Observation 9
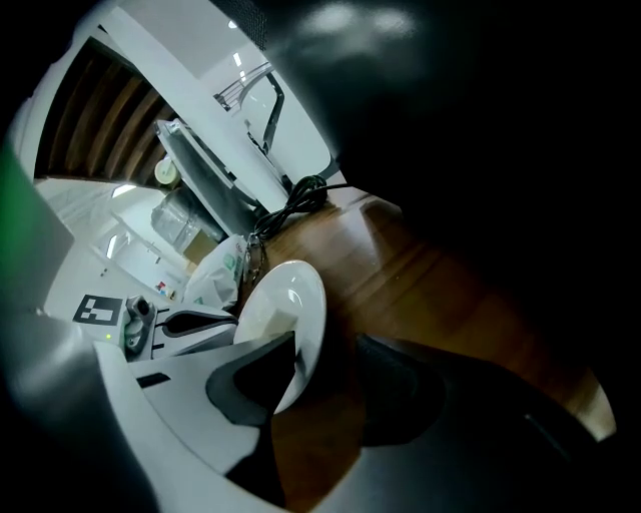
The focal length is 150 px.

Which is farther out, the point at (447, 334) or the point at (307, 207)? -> the point at (307, 207)
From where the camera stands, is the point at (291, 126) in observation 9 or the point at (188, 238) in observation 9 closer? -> the point at (291, 126) in observation 9
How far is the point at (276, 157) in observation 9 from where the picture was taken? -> 1146 millimeters
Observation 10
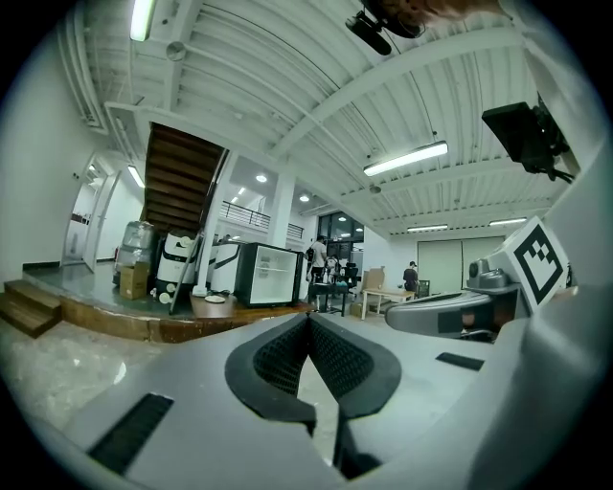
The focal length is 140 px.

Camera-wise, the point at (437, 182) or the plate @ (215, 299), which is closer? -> the plate @ (215, 299)
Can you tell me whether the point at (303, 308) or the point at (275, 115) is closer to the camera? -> the point at (303, 308)
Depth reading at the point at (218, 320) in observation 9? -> 180 millimeters
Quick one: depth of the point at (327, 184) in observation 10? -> 3595 millimeters
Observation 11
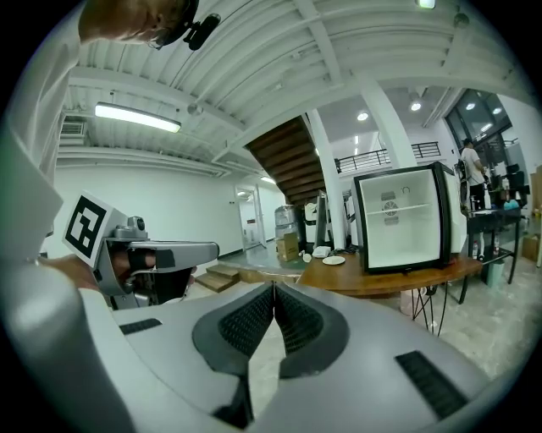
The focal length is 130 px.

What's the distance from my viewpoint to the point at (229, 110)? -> 1934 millimeters
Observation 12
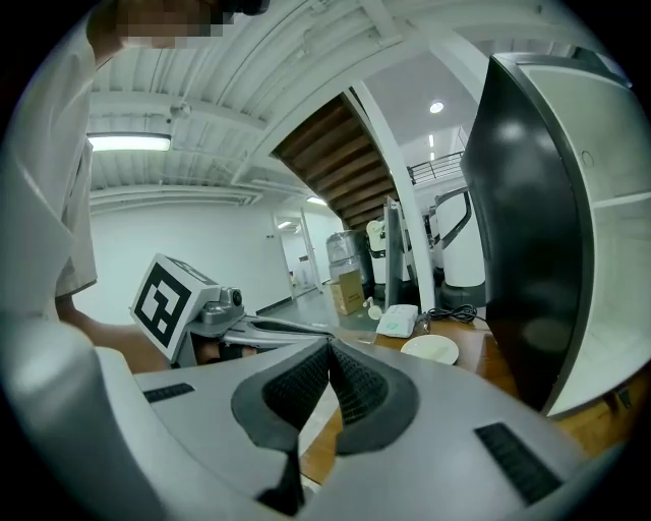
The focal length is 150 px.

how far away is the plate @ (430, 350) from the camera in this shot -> 394 millimeters
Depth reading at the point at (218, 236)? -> 2980 millimeters
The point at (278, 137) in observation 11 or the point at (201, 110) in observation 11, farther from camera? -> the point at (278, 137) in observation 11
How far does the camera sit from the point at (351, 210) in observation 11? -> 2021 millimeters
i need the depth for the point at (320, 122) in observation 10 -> 1685 millimeters
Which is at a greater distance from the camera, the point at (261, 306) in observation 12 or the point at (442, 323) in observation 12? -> the point at (261, 306) in observation 12
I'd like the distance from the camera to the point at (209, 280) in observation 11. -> 2788 millimeters
